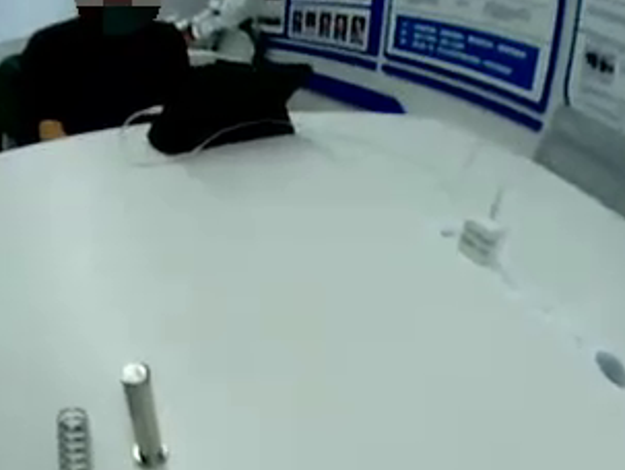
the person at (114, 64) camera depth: 94.5 cm
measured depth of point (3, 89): 89.6 cm
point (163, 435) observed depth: 18.1 cm
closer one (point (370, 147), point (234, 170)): point (234, 170)
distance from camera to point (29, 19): 323.1 cm
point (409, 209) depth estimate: 47.5 cm
